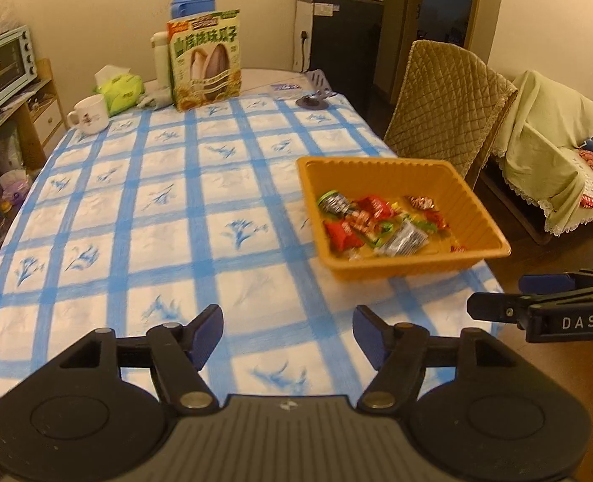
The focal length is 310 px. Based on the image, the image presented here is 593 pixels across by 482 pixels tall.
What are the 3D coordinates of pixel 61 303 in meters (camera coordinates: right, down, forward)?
(-0.313, 0.086, 0.325)

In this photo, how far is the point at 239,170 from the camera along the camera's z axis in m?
0.542

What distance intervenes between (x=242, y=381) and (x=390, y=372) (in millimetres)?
260

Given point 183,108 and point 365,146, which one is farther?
point 183,108

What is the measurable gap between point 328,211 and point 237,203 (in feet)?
0.466

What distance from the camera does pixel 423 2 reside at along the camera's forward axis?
6.711ft

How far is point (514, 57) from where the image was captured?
1.440m

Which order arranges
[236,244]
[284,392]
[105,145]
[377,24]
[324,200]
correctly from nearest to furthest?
[284,392]
[236,244]
[324,200]
[105,145]
[377,24]

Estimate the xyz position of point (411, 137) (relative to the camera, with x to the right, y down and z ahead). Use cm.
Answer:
(42.6, -38.0, 105.6)

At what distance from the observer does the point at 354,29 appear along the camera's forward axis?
1016 millimetres

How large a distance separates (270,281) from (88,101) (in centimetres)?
69.3

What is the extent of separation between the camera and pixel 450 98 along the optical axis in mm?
845

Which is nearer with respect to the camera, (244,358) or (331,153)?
(244,358)

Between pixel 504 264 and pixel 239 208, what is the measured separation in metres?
1.571

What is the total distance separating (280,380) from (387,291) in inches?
6.88

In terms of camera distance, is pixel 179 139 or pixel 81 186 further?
pixel 179 139

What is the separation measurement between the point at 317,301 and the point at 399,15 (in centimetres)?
295.8

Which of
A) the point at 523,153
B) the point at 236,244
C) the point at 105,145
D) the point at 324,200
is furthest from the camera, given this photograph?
the point at 523,153

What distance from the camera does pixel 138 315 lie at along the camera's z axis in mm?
332

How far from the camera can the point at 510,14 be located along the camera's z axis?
1.221m

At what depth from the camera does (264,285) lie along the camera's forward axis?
37.8 centimetres

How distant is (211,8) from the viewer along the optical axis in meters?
0.655

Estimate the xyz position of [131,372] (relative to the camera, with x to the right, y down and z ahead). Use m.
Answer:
(-0.176, 0.141, 0.279)
